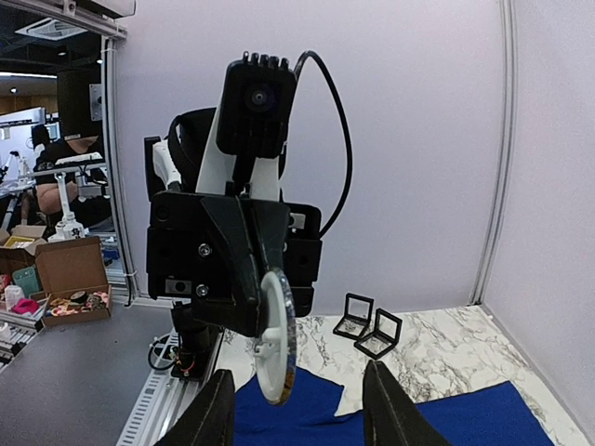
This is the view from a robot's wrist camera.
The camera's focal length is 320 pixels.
Input: What is the depth separation between the point at (165, 262) and the point at (400, 91), the farther of the two?
Output: ~52.5 centimeters
Input: Would you say the point at (326, 218) lies more than 60 centimeters from where the camera is?
Output: yes
Input: Given the point at (281, 278) and the point at (80, 72), return the one farther from the camera.
Output: the point at (80, 72)
Input: How far does the camera sit from the point at (125, 44)?
Output: ~64.9 centimeters
Input: How far would I have to move to get from the point at (125, 44) to the point at (400, 91) in a straight line?
Output: ~69.5 centimeters
